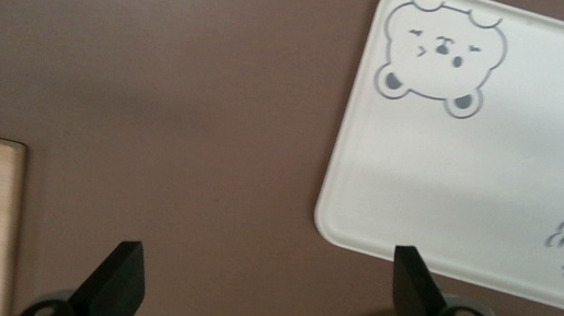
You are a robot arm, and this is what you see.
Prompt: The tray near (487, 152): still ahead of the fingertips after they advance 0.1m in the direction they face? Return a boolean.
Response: True

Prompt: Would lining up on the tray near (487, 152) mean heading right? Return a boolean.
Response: True

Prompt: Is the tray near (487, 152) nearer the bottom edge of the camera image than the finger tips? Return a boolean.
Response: False

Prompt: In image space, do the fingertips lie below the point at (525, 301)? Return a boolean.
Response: False

